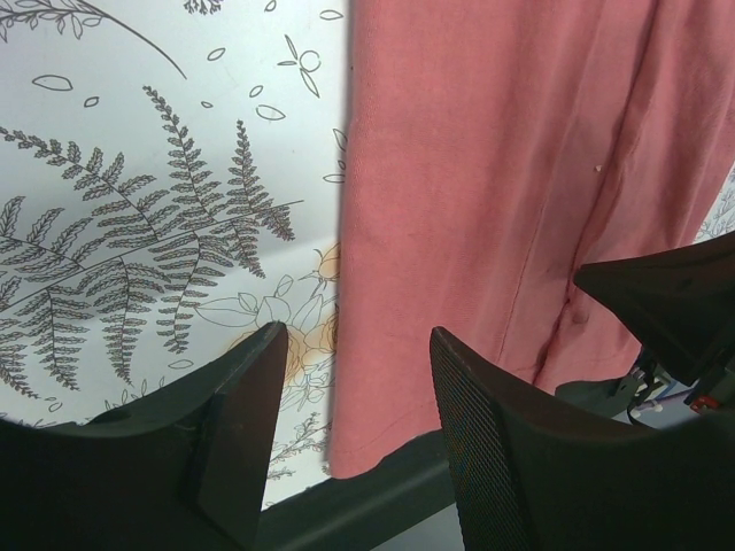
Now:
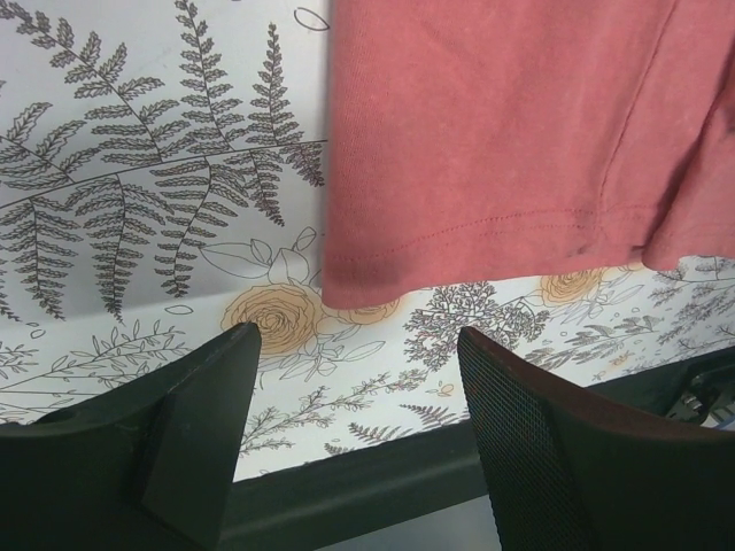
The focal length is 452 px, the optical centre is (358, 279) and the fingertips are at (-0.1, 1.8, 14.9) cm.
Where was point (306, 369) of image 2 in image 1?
[297, 399]
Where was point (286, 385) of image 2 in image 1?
[282, 416]
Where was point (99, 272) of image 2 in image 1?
[108, 342]
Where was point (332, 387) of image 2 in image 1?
[322, 412]
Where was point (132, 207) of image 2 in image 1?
[135, 282]
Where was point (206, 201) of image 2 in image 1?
[197, 267]
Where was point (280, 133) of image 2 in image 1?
[254, 203]
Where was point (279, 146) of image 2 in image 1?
[254, 213]
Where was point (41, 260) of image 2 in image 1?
[57, 339]
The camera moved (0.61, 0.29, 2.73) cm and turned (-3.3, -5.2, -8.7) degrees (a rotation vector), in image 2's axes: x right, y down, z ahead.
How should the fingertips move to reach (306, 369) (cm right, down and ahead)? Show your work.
Same point in image 1: (297, 399)
Lens distortion: small
Corrected for the turn = (297, 399) rotated by (3.3, 5.2, 8.7) degrees = (324, 363)
Disparity in x = 324 - 306 = 18 px
Pixels from centre = 324 - 358 = -34 px
Depth = (focal length * move right - pixels from centre * move ahead) / disparity = (452 * 0.61 - (-34) * 2.73) / 18 = (275.72 - (-92.82)) / 18 = 368.54 / 18 = 20.5 cm
Right of the camera = (x - centre x) * depth / focal length = (306 - 358) * 20.5 / 452 = -2.4 cm
Down from the camera = (y - centre y) * depth / focal length = (369 - 279) * 20.5 / 452 = 4.1 cm
From the fingertips = (right, down, depth) - fingertips = (-2.4, 4.1, 20.5) - (-0.1, 1.8, 14.9) = (-2.3, 2.3, 5.6) cm
Is that point where the fingertips would close? no
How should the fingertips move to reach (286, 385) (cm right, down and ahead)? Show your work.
Same point in image 1: (282, 416)
Lens distortion: small
Corrected for the turn = (282, 416) rotated by (3.3, 5.2, 8.7) degrees = (307, 377)
Disparity in x = 307 - 286 = 21 px
Pixels from centre = 307 - 358 = -51 px
Depth = (focal length * move right - pixels from centre * move ahead) / disparity = (452 * 0.61 - (-51) * 2.73) / 21 = (275.72 - (-139.23)) / 21 = 414.95 / 21 = 19.8 cm
Right of the camera = (x - centre x) * depth / focal length = (286 - 358) * 19.8 / 452 = -3.2 cm
Down from the camera = (y - centre y) * depth / focal length = (385 - 279) * 19.8 / 452 = 4.6 cm
From the fingertips = (right, down, depth) - fingertips = (-3.2, 4.6, 19.8) - (-0.1, 1.8, 14.9) = (-3.1, 2.8, 4.9) cm
Is that point where the fingertips would close? no
